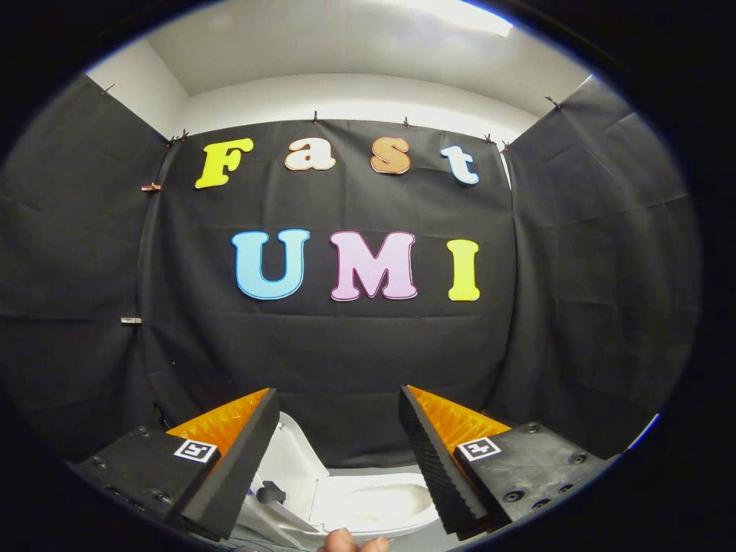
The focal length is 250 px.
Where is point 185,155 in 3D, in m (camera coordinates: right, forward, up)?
(-0.942, 0.926, 0.769)

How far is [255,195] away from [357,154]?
1.757ft

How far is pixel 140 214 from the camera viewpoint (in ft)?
2.589

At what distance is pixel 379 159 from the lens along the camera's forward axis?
111.0 centimetres

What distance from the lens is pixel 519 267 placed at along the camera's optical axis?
1.139 metres

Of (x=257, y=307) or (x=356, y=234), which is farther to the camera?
(x=356, y=234)

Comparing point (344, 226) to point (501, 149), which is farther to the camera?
point (501, 149)

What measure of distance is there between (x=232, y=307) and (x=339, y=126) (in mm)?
1141

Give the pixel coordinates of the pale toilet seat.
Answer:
(381, 501)

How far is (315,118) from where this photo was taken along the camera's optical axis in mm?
1092

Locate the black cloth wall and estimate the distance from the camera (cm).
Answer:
(336,360), 94.3 cm

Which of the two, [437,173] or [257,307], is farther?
[437,173]

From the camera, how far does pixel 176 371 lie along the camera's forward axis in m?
0.806

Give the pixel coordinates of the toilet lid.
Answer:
(294, 464)

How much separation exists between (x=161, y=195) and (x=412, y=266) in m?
1.290

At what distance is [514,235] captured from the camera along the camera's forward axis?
1.162 meters

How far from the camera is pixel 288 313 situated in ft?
3.052

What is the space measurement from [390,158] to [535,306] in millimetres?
1089

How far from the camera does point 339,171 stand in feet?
3.514

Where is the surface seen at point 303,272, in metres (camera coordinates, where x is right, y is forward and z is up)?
(-0.254, 0.967, 0.017)
